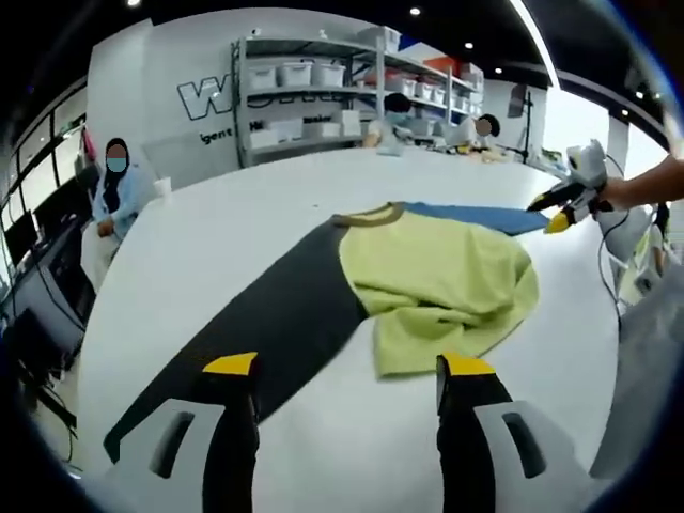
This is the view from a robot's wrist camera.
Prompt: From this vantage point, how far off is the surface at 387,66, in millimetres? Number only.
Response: 2423

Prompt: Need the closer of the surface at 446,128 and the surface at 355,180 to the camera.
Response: surface at 355,180

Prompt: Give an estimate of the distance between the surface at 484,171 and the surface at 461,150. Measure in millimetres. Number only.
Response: 384

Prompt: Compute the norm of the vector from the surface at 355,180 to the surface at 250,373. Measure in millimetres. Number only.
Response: 580

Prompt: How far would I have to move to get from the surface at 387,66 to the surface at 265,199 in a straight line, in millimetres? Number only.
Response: 3360

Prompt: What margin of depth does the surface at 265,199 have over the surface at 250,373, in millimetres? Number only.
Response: 414

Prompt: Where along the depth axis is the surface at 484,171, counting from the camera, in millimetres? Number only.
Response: 818

